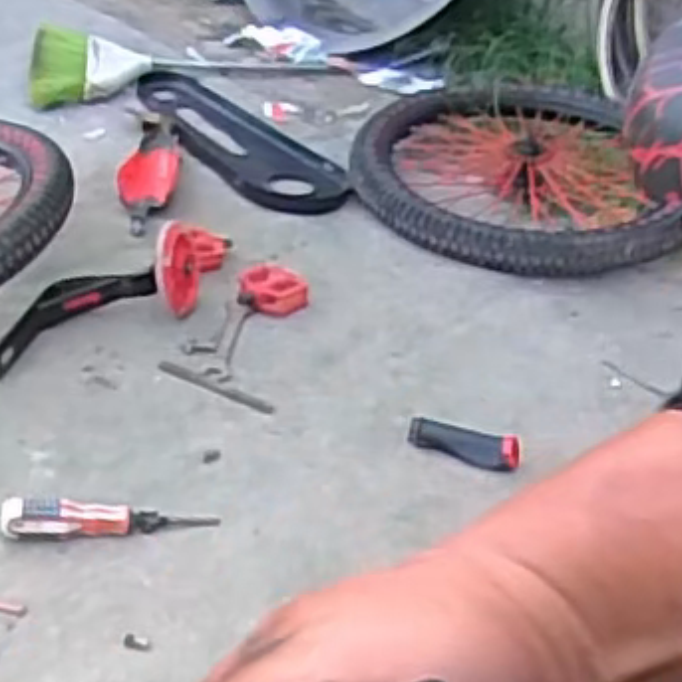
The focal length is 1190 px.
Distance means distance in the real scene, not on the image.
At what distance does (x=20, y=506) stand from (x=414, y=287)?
0.637 metres

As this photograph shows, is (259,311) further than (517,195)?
No

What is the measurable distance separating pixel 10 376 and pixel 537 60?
43.73 inches

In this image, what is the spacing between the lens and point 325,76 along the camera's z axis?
208.1 cm

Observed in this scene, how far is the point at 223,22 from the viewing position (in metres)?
2.315

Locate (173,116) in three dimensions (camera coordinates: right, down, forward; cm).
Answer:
(-26.6, -35.7, 186.3)

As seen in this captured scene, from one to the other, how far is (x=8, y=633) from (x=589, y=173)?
1021mm

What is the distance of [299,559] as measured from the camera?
105.5cm

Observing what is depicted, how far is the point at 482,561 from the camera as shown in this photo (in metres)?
0.310

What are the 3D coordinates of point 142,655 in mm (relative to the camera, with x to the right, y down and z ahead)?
(-157, 246, 933)

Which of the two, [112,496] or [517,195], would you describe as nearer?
[112,496]

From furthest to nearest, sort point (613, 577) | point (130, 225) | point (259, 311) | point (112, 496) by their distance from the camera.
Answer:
point (130, 225), point (259, 311), point (112, 496), point (613, 577)

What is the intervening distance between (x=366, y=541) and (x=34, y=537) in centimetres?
29.7

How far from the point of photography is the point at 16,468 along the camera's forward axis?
1.099m

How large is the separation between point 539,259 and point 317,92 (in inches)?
27.13

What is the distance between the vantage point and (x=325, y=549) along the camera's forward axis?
1.075 metres

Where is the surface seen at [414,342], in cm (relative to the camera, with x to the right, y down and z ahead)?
(8.3, 0.2, 138.8)

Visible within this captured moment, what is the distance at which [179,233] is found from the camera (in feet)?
4.504

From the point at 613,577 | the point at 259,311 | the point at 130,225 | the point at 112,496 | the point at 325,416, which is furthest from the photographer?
the point at 130,225

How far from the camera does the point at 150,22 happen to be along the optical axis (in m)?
2.332

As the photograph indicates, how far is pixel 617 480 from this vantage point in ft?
1.026

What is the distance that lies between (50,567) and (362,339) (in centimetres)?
50.7
